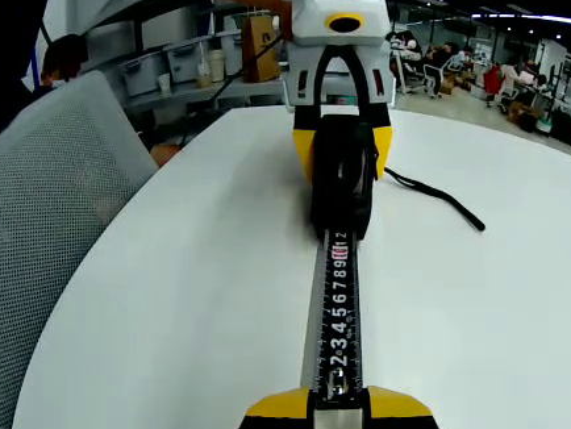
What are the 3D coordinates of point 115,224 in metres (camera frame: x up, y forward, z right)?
(-0.002, 0.282, -0.200)

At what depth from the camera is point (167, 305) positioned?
0.187 meters

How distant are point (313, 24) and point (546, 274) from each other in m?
0.301

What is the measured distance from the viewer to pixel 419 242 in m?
0.214

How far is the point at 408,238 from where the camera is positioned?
0.218 metres

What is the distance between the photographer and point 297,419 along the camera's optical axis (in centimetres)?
7.1

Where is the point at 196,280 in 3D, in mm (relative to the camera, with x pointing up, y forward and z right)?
(-48, 204, -70)

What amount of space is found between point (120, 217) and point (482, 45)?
20.656 feet

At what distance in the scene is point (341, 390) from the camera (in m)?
0.107

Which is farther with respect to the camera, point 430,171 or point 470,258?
point 430,171

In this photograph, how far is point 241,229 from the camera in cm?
24.7

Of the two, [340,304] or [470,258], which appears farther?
[470,258]

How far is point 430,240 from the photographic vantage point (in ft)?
0.707

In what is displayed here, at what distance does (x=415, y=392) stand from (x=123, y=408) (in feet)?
0.596

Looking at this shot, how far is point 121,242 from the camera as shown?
0.254 meters

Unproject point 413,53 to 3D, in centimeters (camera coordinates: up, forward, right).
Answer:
(267.7, 357.9, 183.6)

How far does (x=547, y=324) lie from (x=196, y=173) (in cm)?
40.6

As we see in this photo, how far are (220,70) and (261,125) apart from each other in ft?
2.777

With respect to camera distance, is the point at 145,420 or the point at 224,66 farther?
the point at 224,66

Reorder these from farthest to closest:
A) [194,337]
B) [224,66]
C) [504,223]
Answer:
[224,66] > [504,223] > [194,337]

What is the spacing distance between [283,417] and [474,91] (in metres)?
5.728

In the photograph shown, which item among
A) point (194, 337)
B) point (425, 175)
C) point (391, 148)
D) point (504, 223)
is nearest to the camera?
point (194, 337)

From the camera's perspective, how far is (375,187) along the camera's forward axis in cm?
28.6
